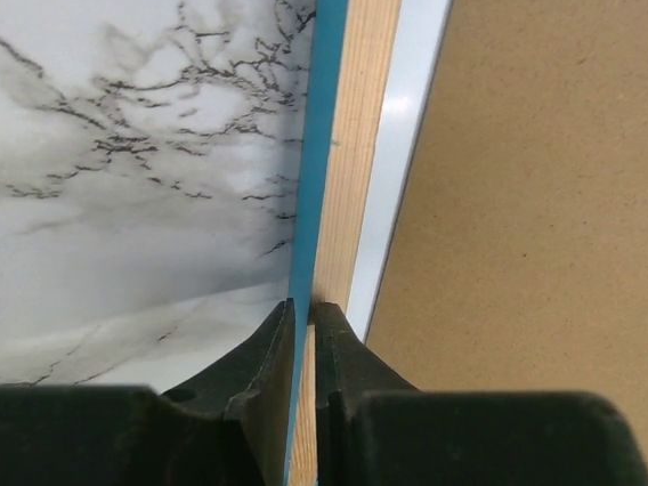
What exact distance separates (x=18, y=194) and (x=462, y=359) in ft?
0.579

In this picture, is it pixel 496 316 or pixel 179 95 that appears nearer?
pixel 179 95

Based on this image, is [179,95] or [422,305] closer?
[179,95]

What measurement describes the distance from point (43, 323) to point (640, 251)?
8.76 inches

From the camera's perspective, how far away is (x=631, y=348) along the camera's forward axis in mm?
207

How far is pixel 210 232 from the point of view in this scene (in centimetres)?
14.4

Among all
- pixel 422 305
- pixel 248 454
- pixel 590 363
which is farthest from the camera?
pixel 590 363

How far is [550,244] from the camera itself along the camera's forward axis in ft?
0.574

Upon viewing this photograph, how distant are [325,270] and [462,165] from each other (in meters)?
0.058

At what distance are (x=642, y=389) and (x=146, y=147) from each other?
25.5cm

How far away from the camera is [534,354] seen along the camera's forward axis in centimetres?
20.3

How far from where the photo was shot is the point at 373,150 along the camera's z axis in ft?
0.457

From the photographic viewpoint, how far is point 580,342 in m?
0.202

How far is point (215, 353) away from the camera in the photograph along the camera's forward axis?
0.559ft

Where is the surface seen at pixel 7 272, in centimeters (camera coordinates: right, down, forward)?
(-9.0, 0.8, 12.7)

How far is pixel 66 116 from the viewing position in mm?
113

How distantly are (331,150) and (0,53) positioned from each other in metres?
0.081

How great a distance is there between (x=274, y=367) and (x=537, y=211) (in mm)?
124

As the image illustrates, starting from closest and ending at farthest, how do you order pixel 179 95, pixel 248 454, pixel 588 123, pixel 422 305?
pixel 248 454 → pixel 179 95 → pixel 588 123 → pixel 422 305

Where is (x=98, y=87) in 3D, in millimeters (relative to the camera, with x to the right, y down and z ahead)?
(-56, -39, 113)

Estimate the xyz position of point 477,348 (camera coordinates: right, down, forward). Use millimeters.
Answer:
(68, 47, 196)

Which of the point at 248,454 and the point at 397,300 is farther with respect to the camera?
the point at 397,300

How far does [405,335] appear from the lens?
0.631 feet
